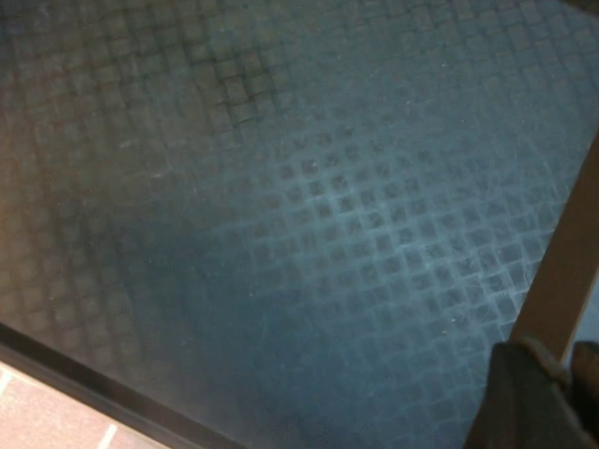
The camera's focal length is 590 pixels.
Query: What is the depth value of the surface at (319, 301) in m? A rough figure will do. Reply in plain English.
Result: 0.26 m or so.
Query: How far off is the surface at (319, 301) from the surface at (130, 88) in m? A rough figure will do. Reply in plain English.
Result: I'd say 0.13 m.
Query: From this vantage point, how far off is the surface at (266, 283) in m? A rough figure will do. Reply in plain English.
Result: Roughly 0.26 m from the viewpoint.
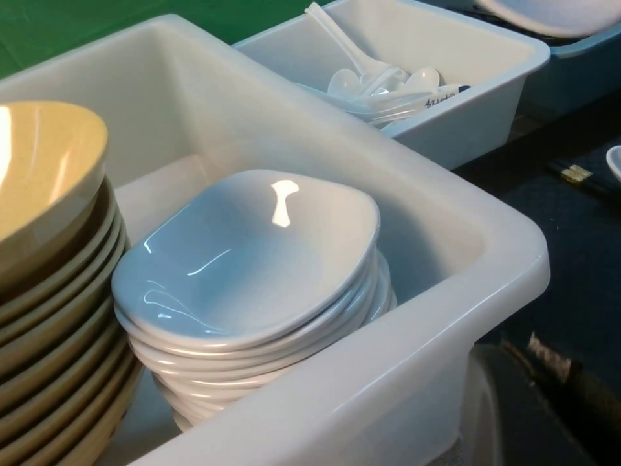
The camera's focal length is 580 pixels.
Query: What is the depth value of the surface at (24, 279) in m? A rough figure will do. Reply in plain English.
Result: 0.26 m or so.
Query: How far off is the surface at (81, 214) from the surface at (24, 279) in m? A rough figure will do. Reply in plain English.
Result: I'd say 0.04 m.
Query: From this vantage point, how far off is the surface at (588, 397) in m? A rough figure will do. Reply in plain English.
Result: Roughly 0.09 m from the viewpoint.
